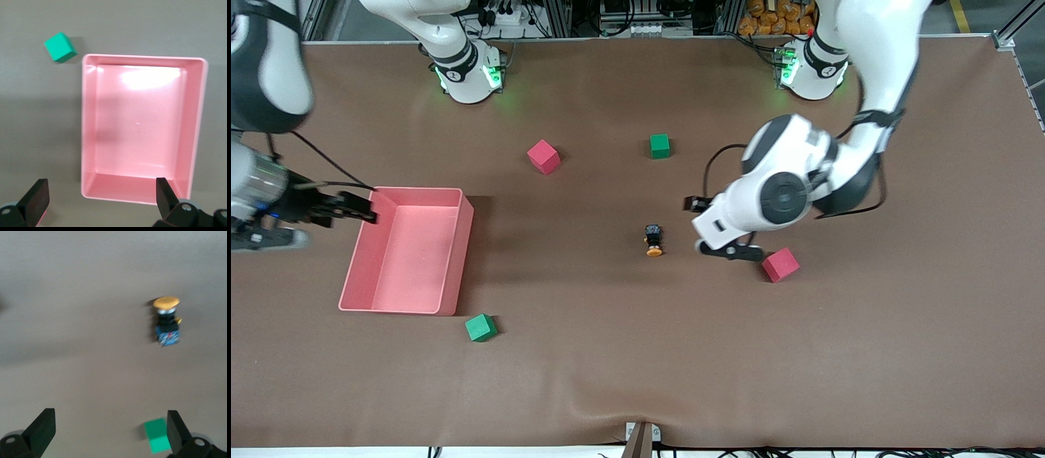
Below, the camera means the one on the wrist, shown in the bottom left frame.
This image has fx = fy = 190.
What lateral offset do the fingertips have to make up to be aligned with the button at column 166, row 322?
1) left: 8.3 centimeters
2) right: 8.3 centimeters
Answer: 2) right: 8.3 centimeters
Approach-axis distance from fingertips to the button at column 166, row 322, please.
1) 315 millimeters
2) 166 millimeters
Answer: 2) 166 millimeters
